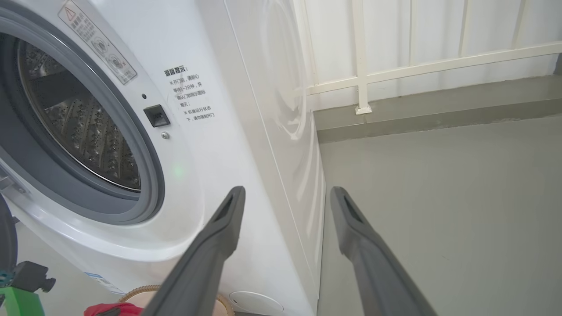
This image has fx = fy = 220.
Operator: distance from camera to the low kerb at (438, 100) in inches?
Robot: 39.7
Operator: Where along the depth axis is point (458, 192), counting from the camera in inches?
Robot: 25.6
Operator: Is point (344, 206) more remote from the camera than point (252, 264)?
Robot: no
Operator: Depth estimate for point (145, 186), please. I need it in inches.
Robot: 12.3
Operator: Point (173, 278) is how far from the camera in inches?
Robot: 2.5
